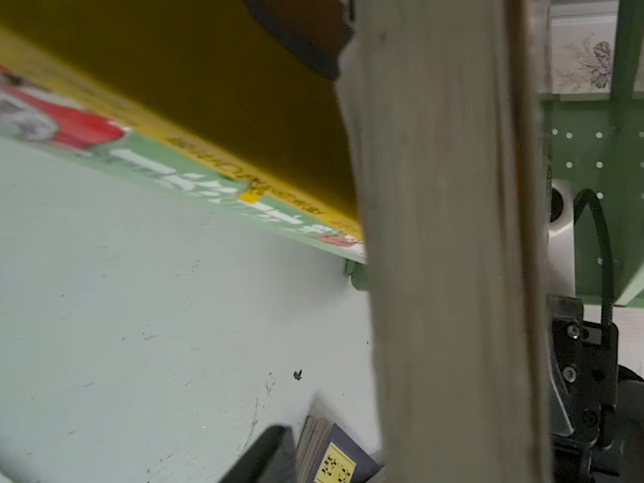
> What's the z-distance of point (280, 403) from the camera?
Approximately 0.455 m.
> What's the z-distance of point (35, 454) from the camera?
Approximately 0.287 m.
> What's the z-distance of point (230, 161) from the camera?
Approximately 0.121 m.
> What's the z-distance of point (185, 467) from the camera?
Approximately 0.369 m.
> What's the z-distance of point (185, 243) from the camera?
Approximately 0.350 m.
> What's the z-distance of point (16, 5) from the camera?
Approximately 0.078 m.
